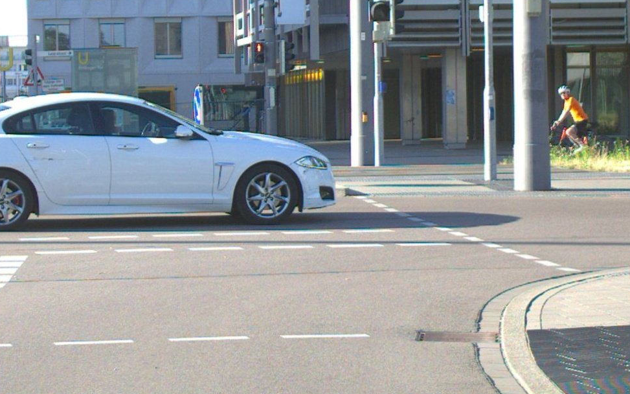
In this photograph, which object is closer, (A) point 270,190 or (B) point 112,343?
(B) point 112,343

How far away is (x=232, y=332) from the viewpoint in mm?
13837

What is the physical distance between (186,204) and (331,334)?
10393 millimetres

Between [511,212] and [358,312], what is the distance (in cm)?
1065

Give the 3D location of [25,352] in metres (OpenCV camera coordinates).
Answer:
(-1.68, 0.90, 12.89)

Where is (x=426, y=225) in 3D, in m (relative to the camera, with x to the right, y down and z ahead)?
(1.21, 0.30, 24.13)

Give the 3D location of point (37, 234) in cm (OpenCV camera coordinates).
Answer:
(-288, 39, 2296)

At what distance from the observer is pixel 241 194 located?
24075 millimetres

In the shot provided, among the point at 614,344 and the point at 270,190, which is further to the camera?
the point at 270,190

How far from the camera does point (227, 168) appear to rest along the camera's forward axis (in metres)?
24.0

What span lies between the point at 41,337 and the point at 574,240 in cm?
948

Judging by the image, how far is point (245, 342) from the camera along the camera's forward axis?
43.7 ft

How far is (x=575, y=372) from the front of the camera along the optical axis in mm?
12085

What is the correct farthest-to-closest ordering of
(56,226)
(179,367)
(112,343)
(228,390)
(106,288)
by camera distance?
1. (56,226)
2. (106,288)
3. (112,343)
4. (179,367)
5. (228,390)

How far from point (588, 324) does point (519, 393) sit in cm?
317

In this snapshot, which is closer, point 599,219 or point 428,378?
point 428,378

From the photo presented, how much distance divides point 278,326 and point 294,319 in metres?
0.41

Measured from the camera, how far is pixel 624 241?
22090mm

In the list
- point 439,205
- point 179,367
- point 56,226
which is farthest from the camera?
point 439,205

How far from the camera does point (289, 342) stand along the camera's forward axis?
43.8 ft

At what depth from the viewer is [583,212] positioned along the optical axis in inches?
1001

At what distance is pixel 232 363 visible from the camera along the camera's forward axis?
1230 centimetres

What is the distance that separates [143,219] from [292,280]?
7381mm
